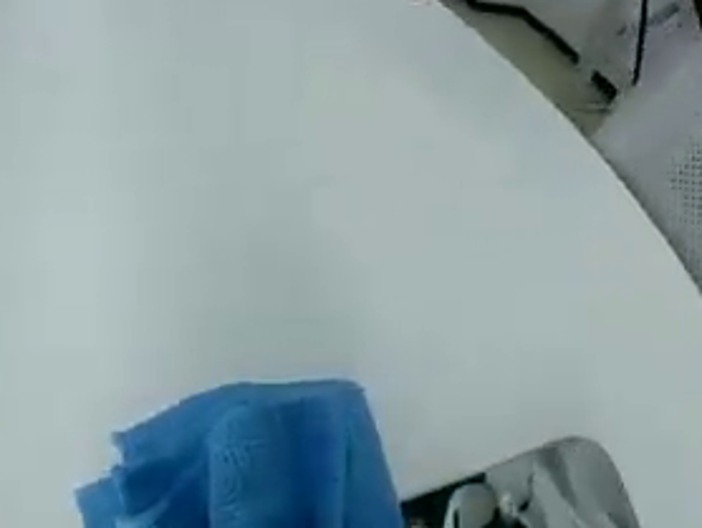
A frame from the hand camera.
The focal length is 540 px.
**Question:** In three-dimensional space, how far apart are point (483,198) and the blue cleaning cloth at (258,493)? Roughly is fine. Don't use digits.
**Answer:** seventeen centimetres

**Question:** Measure the straight-line distance from point (87,433) to point (152,218). Roughly is fine. Don't use digits.
**Answer:** nine centimetres

**Question:** whats closer to the camera the white table at (44,190) or the blue cleaning cloth at (258,493)
**Answer:** the blue cleaning cloth

**Question:** Which is further into the scene, point (64,112) or point (612,145)?
**Answer:** point (612,145)

**Question:** How much distance separates the camera from point (152,218)? Roughly is fine. Don't use digits.
**Answer:** nineteen centimetres

**Question:** How far away from the viewer does point (74,195) sit? Roughly is fine. Don't use digits.
**Answer:** twenty centimetres

**Question:** So how far is the white table at (44,190) from point (64,112)? Roughly is fine. Don't use digits.
**Answer:** six centimetres

